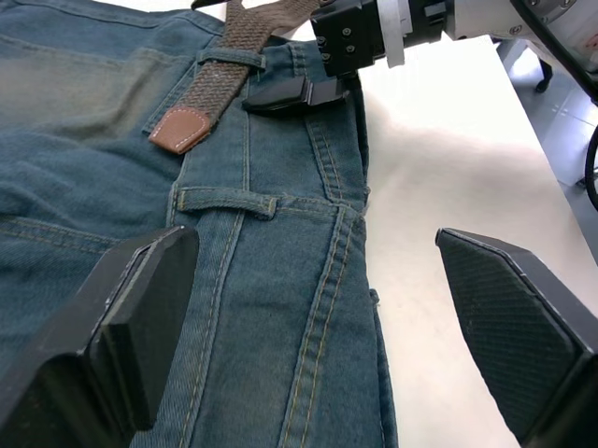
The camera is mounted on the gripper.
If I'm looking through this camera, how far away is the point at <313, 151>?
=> about 211 millimetres
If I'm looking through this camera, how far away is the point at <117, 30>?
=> about 278 millimetres
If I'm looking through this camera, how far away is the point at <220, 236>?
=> about 163 millimetres
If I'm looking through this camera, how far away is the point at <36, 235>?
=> about 156 millimetres
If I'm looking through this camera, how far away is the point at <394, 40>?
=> about 219 millimetres
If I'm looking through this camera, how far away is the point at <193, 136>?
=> about 210 millimetres
